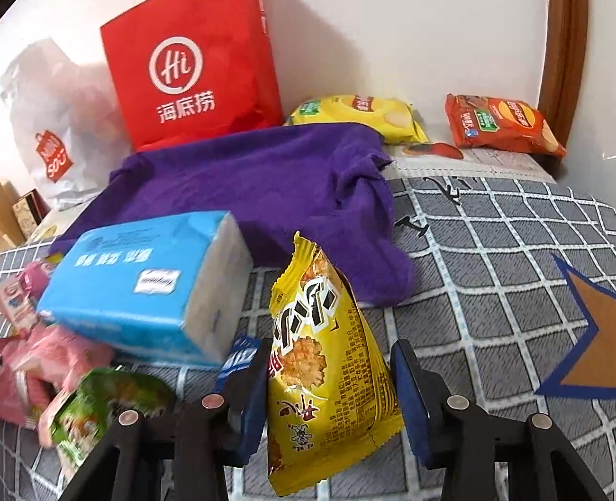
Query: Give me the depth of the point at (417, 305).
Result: 16.9 centimetres
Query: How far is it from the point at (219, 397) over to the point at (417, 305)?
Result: 13.2 centimetres
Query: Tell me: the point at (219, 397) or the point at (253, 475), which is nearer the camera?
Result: The point at (219, 397)
